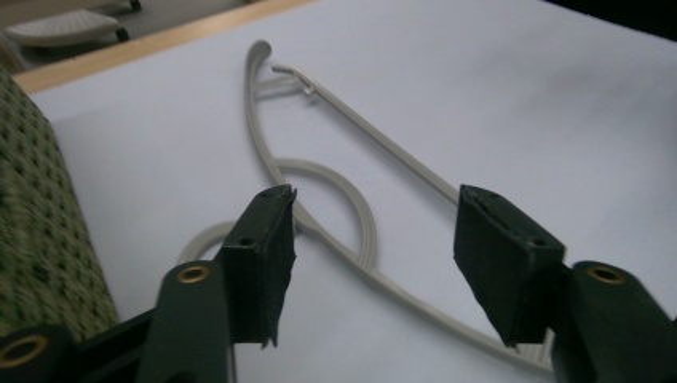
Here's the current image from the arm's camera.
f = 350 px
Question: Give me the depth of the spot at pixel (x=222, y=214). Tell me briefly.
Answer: Along the camera's viewing axis, the spot at pixel (x=222, y=214) is 25.1 cm out.

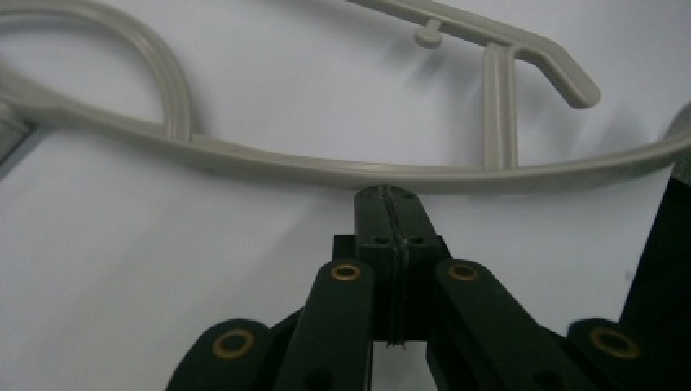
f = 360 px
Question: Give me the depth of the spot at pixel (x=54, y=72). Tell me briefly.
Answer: Along the camera's viewing axis, the spot at pixel (x=54, y=72) is 12.5 cm out.

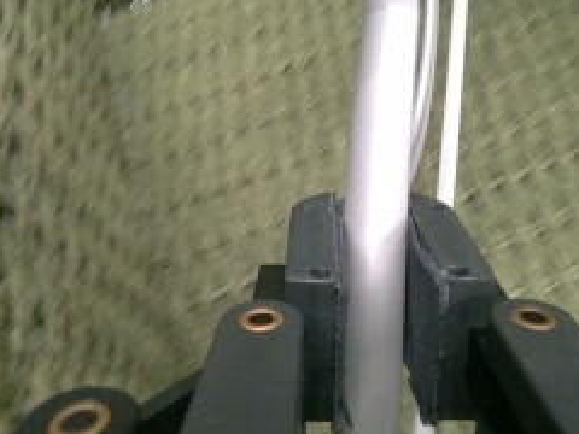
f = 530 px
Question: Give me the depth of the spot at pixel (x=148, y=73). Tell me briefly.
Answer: Along the camera's viewing axis, the spot at pixel (x=148, y=73) is 27.0 cm out.

